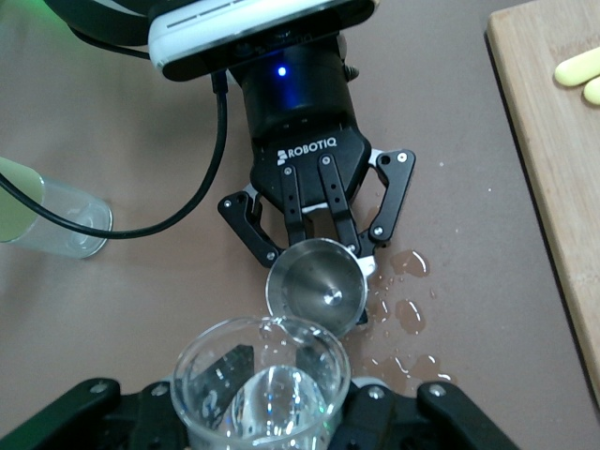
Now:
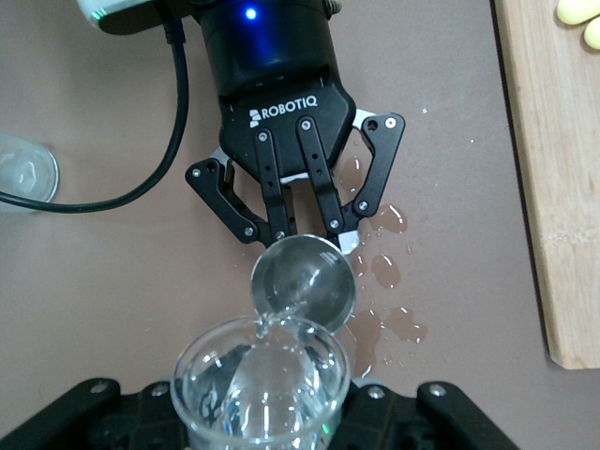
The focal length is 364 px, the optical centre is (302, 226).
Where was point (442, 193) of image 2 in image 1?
[463, 238]
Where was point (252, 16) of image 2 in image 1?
[283, 73]
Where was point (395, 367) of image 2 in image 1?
hidden
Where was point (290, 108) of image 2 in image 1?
[312, 148]
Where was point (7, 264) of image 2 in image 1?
[54, 306]
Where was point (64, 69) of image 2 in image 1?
[130, 140]
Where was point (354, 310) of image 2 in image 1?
[377, 355]
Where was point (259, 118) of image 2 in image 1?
[285, 157]
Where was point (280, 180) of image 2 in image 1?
[302, 209]
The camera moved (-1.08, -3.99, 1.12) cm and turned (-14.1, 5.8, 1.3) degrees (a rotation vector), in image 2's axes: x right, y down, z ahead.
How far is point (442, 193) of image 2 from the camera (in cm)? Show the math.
Same point in image 1: (463, 238)
Lens distortion: small
Without the rotation = (463, 238) rotated by (14.1, -5.8, -1.3) degrees = (423, 145)
Disparity in y = 145 - 193 = -48 px
Pixels from centre = 145 - 226 = -81 px
Depth = (focal length × move down - pixels from centre × move ahead) / disparity = (364 × (-3.99) - (-81) × 1.12) / (-48) = (-1452.36 - (-90.72)) / (-48) = -1361.64 / (-48) = 28.4 cm
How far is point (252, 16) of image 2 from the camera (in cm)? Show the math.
Same point in image 1: (283, 73)
Lens distortion: small
Without the rotation = (283, 73) rotated by (14.1, -5.8, -1.3) degrees = (234, -49)
Disparity in y = -49 - 16 = -65 px
Pixels from centre = -49 - 226 = -275 px
Depth = (focal length × move down - pixels from centre × move ahead) / disparity = (364 × (-3.99) - (-275) × 1.12) / (-65) = (-1452.36 - (-308)) / (-65) = -1144.36 / (-65) = 17.6 cm
